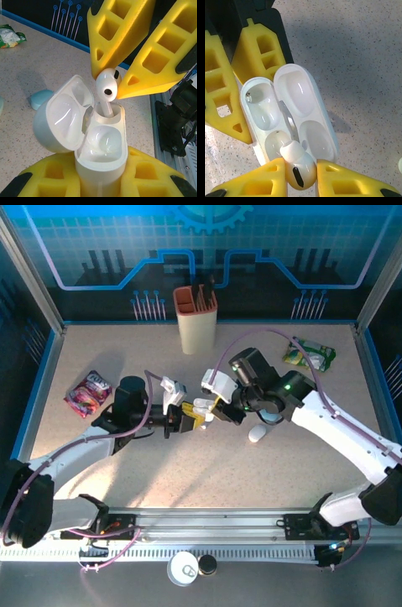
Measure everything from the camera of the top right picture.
Can you see whether the earbud at pixel (298,169) or the point at (396,15) is farther from the camera? Return JSON.
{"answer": "point at (396,15)"}
Distance of the point at (343,55) from the lens (millimeters)? Return JSON.
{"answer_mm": 366}
Estimate the distance between the camera and the point at (364,111). (Unit: millimeters) Return JSON.
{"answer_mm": 340}
Looking at this photo, what's the depth of the point at (344,6) (millimeters)? Return JSON.
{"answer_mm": 395}
closest to cam between the point at (331,149) and the point at (395,81)? Return JSON.
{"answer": "point at (331,149)"}
